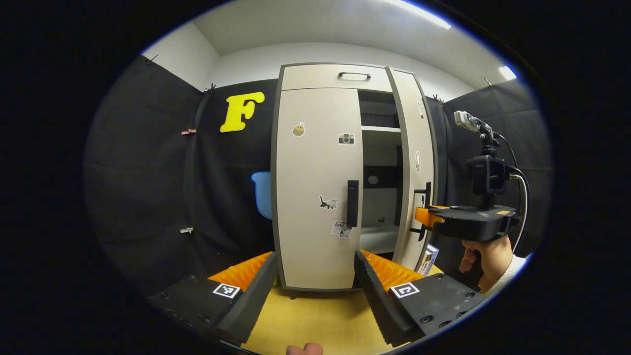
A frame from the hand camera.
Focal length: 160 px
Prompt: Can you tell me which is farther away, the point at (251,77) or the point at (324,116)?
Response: The point at (251,77)

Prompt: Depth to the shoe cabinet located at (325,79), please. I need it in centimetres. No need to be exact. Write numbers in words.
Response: Forty-four centimetres

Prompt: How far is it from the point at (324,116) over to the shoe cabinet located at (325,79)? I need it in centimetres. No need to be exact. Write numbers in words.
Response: Seventeen centimetres

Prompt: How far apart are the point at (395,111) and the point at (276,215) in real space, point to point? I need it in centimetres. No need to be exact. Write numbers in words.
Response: Seventy-one centimetres

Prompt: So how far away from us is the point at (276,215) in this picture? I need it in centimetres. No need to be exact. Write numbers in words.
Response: Forty-seven centimetres

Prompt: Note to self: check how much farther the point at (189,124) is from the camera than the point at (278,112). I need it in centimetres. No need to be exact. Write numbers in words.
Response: Twenty-five centimetres

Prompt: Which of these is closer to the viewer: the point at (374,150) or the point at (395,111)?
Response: The point at (395,111)

